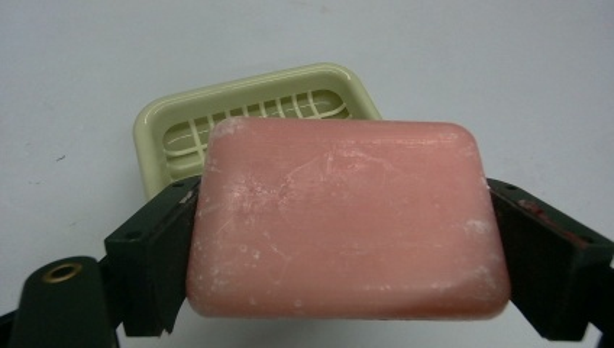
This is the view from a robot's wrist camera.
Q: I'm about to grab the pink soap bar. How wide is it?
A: About 4.8 cm.
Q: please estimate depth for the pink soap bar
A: About 7.2 cm.
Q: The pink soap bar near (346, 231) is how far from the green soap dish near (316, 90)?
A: About 13.1 cm.
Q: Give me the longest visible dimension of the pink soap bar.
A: About 7.2 cm.
